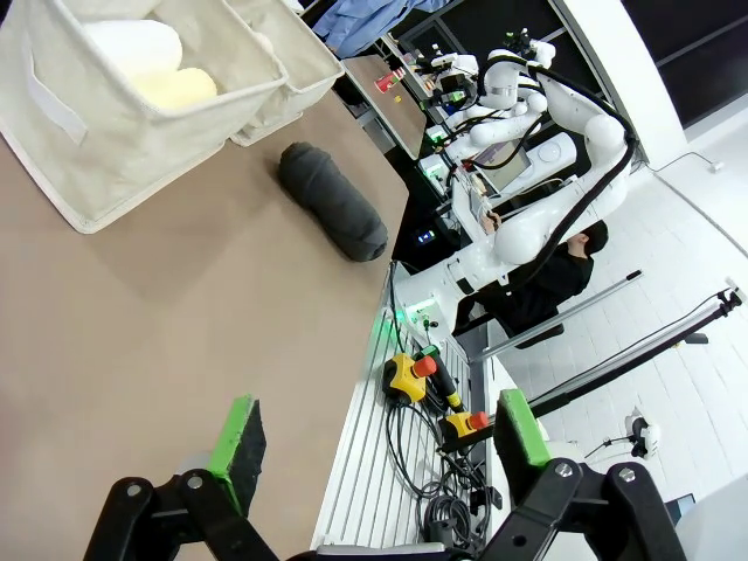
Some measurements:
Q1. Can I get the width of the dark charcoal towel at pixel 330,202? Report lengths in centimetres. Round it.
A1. About 7 cm

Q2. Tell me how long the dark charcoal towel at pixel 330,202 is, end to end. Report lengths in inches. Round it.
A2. About 9 in

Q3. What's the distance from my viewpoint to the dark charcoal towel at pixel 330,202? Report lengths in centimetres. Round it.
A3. About 60 cm

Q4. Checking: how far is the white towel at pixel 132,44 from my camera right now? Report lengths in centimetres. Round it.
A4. About 34 cm

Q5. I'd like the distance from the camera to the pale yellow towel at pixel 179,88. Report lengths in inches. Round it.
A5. About 15 in

